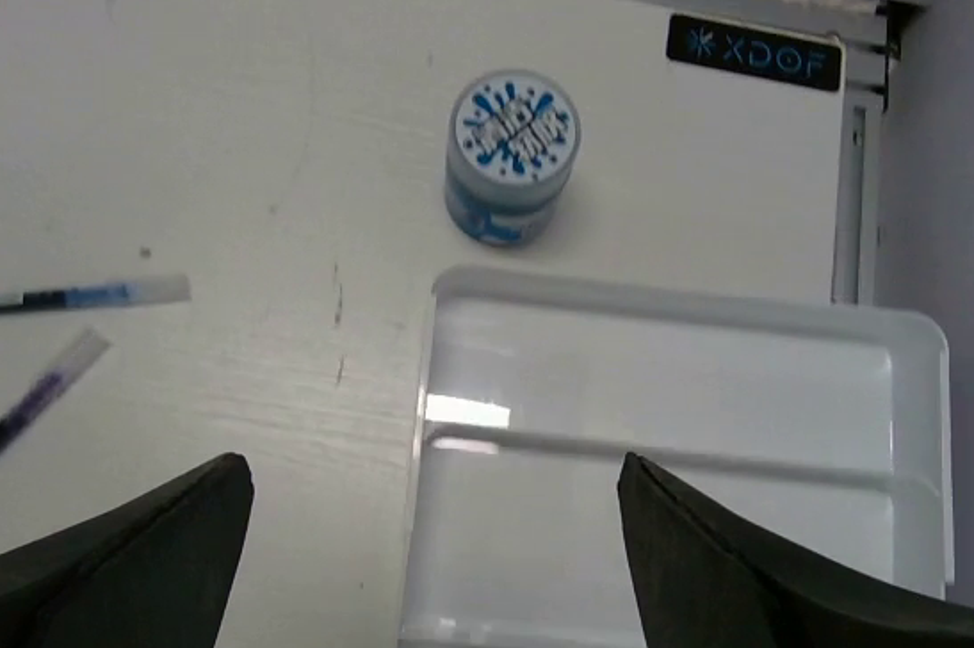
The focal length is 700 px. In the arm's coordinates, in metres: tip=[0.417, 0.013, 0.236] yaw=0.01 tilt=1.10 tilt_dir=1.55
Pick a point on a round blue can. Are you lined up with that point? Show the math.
Round blue can: pixel (517, 129)
Spot straight below the gripper: (428, 514)
Error right in the image ≈ 0.040 m
Error up in the image ≈ 0.181 m
Image right, in the arm's axes = (cos(yaw), sin(yaw)) = (cos(0.01), sin(0.01)) = (1.000, 0.010)
Image up, in the arm's axes = (-sin(yaw), cos(yaw)) = (-0.010, 1.000)
Move = error right · image right + error up · image up = 0.040 · (1.000, 0.010) + 0.181 · (-0.010, 1.000) = (0.038, 0.181) m
Goal = tip + move = (0.417, 0.013) + (0.038, 0.181) = (0.455, 0.194) m
Length of the move = √(0.038² + 0.181²) = 0.185 m
Lined up (within 0.02 m)? 0.185 ≥ 0.02, so no
